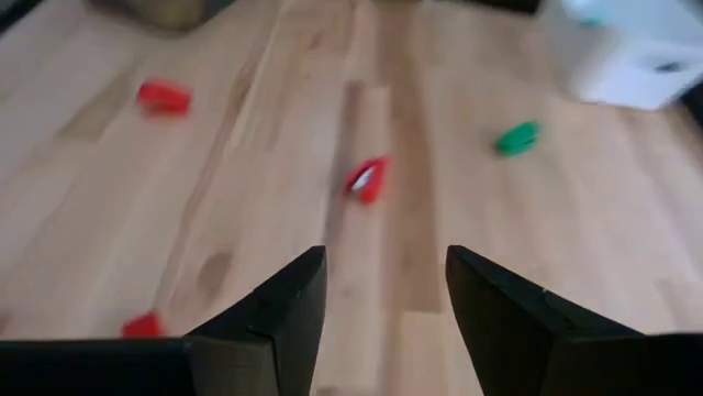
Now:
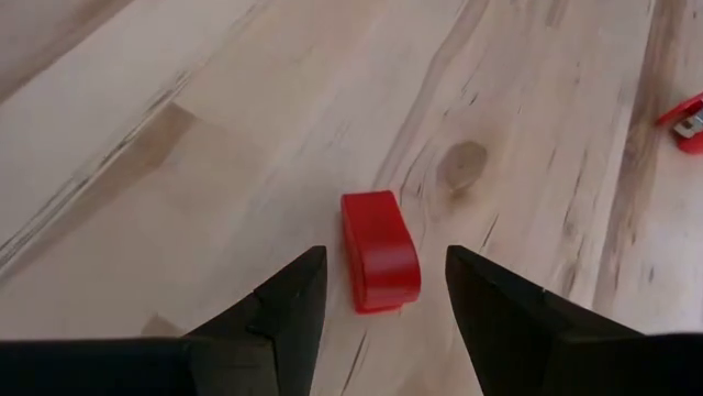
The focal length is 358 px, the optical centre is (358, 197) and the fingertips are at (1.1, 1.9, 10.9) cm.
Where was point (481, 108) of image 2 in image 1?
[223, 227]
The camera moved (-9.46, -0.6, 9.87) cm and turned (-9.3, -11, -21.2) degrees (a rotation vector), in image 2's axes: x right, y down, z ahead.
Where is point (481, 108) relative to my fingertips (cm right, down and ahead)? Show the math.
Match in image 1: (223, 227)
Lens distortion: small
Corrected for the turn = (223, 227) rotated by (9.3, 11, 21.2) degrees = (304, 133)
Disparity in x = 304 − 481 = -177 px
Pixels from centre = 304 − 358 = -54 px
Depth = (focal length × move right − pixels from centre × move ahead) / disparity = (358 × (-9.46) − (-54) × 9.87) / (-177) = (-3386.68 − (-532.98)) / (-177) = -2853.7 / (-177) = 16.1 cm
Right of the camera = (x − centre x) × depth / focal length = (481 − 358) × 16.1 / 358 = 5.5 cm
Down from the camera = (y − centre y) × depth / focal length = (108 − 197) × 16.1 / 358 = -4.0 cm
Offset = (right, down, depth) − fingertips = (5.5, -4.0, 16.1) − (1.1, 1.9, 10.9) = (4.4, -5.9, 5.2) cm
Is that point where the fingertips would close? no
